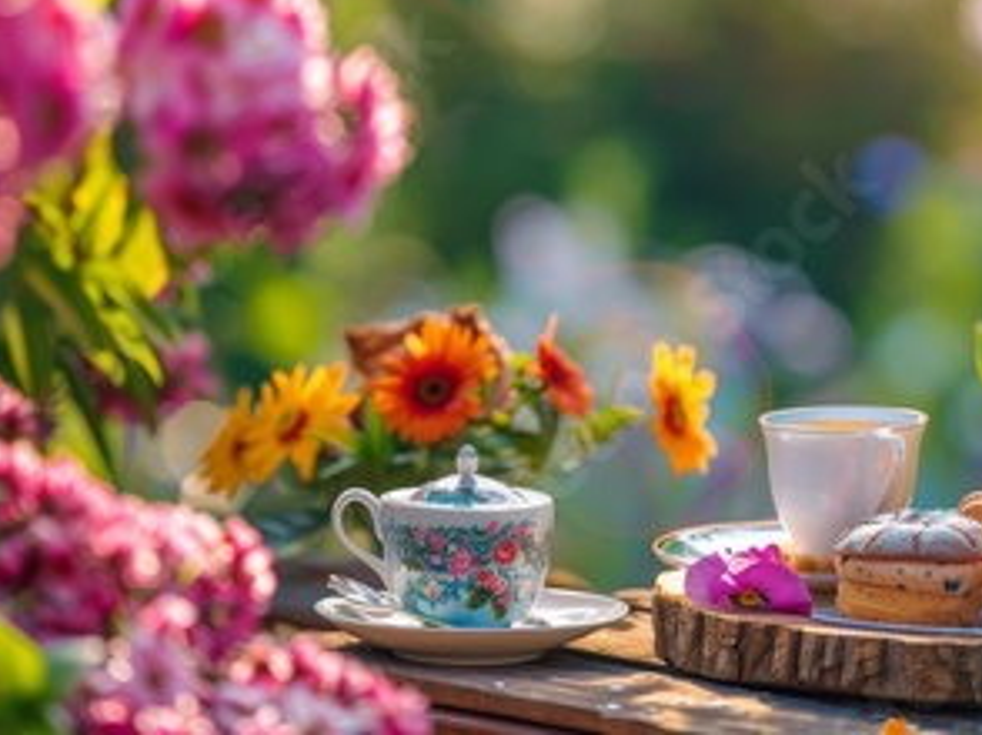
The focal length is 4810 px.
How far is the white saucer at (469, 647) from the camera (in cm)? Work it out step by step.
Edges: (321, 620), (627, 610)
Physical size ≈ 14.5 cm
Size in the image = √((627 - 321)² + (620 - 610)²) = 306 px
Depth = focal length · physical size / size in the image = 4810 · 14.5 / 306 = 227.9 cm
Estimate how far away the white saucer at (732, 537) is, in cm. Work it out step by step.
Edges: (651, 542), (833, 569)
Physical size ≈ 9.3 cm
Size in the image = √((833 - 651)² + (569 - 542)²) = 184 px
Depth = focal length · physical size / size in the image = 4810 · 9.3 / 184 = 243.1 cm
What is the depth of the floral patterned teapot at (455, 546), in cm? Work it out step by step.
Edges: (330, 521), (554, 521)
Physical size ≈ 10.6 cm
Size in the image = 554 - 330 = 224 px
Depth = focal length · physical size / size in the image = 4810 · 10.6 / 224 = 227.6 cm
